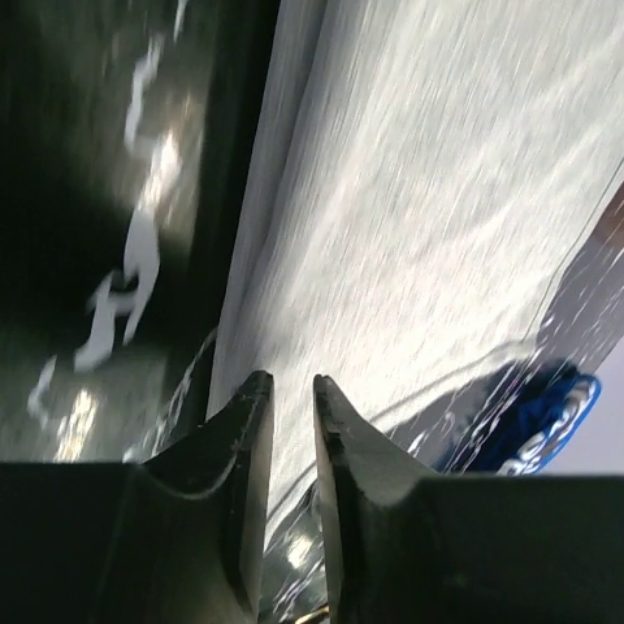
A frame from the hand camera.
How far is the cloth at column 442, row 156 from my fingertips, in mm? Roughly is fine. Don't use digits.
eighty-five millimetres
